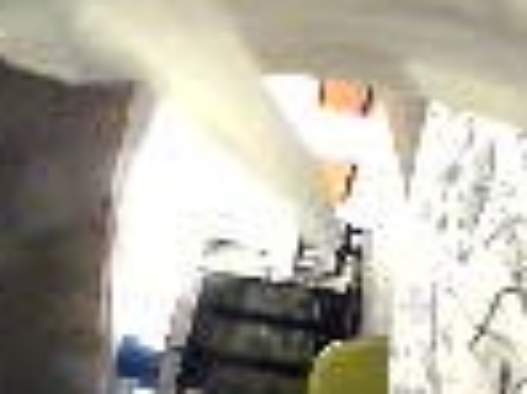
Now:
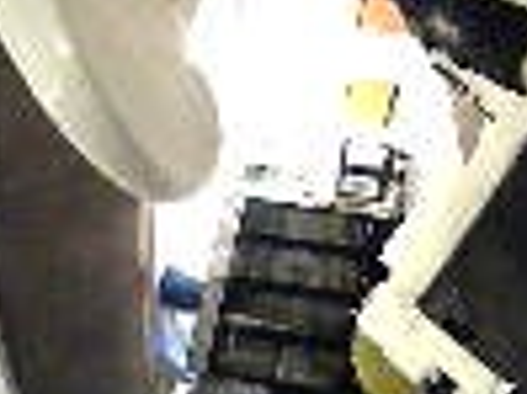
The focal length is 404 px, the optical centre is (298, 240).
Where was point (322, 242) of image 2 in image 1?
[280, 315]
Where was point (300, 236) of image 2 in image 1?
[259, 310]
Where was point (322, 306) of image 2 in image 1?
[279, 377]
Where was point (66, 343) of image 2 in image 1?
out of view
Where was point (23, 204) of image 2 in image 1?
out of view
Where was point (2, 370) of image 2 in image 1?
out of view
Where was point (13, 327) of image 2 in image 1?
out of view
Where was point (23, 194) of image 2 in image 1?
out of view
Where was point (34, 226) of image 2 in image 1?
out of view
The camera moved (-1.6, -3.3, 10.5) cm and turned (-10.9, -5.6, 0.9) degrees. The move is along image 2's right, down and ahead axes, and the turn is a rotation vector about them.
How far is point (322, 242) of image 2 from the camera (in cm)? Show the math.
In image 1: (280, 315)
Lens distortion: small
Corrected for the turn = (280, 315) rotated by (10.9, 5.6, -0.9) degrees = (320, 237)
Shift in y = 237 - 242 = -5 px, too small to triangulate
Depth: about 434.2 cm
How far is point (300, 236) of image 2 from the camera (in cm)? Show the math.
In image 1: (259, 310)
Lens distortion: small
Corrected for the turn = (259, 310) rotated by (10.9, 5.6, -0.9) degrees = (299, 233)
Shift in y = 233 - 236 = -3 px, too small to triangulate
Depth: about 434.5 cm
